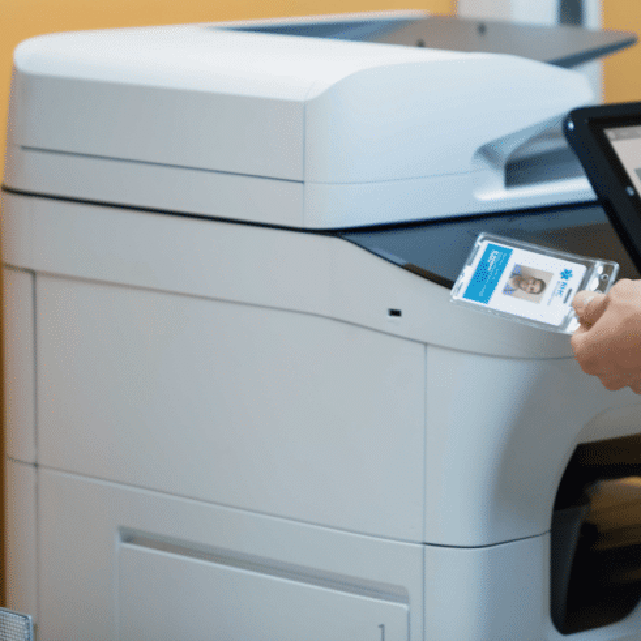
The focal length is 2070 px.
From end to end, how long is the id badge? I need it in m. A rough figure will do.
Approximately 0.1 m.

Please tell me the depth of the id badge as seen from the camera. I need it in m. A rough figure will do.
1.5 m, roughly.

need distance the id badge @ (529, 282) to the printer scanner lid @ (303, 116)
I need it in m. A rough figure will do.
The distance is about 0.2 m.

